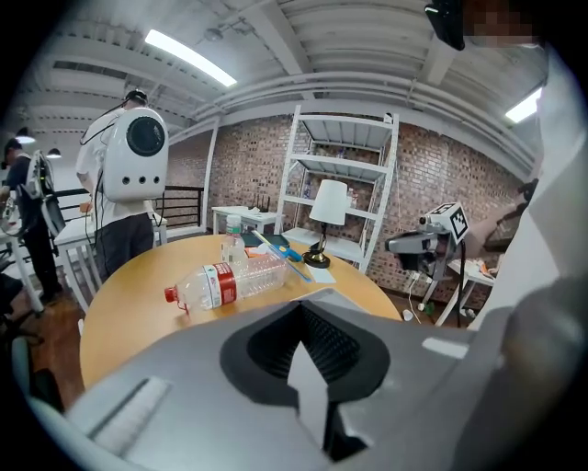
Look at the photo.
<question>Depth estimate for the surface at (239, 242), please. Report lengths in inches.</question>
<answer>Roughly 15.2 in from the viewpoint.</answer>
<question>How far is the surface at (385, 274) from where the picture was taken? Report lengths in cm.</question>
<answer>The depth is 169.9 cm.</answer>
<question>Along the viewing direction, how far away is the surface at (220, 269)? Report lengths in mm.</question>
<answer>Roughly 287 mm.</answer>
